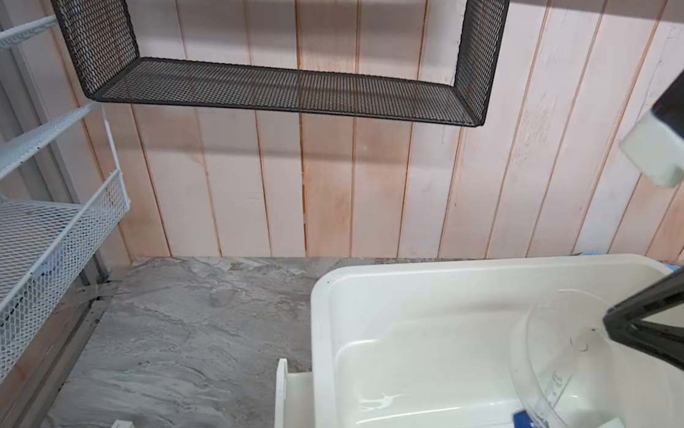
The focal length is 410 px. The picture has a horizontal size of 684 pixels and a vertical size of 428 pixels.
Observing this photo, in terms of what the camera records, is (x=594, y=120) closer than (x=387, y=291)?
No

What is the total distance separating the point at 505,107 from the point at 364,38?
0.638 feet

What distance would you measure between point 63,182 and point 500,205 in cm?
56.5

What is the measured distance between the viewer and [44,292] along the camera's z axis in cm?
35.1

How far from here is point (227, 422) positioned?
1.342 ft

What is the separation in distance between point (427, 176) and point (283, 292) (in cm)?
24.6

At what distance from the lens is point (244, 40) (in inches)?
19.47

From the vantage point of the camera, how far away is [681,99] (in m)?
0.156

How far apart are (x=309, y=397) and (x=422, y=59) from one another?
1.267ft

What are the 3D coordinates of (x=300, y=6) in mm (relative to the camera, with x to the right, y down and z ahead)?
(-39, -203, 479)

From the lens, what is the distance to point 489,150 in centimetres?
55.0

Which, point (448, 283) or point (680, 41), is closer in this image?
point (448, 283)

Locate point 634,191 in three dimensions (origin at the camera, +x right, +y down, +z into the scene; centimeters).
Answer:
(44.6, -3.2, 57.6)

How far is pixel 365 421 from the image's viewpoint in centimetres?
39.5

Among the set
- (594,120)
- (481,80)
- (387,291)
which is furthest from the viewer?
(594,120)

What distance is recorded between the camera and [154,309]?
538 mm

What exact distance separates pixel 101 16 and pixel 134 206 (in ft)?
0.817

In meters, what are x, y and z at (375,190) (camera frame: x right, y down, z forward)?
(0.050, -0.027, 0.578)

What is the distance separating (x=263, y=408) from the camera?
1.377ft

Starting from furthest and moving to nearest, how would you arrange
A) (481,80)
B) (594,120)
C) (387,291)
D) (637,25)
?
(594,120)
(637,25)
(481,80)
(387,291)

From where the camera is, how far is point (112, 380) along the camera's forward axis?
0.454 m

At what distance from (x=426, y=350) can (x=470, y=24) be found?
297 mm

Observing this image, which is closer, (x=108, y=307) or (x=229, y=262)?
(x=108, y=307)
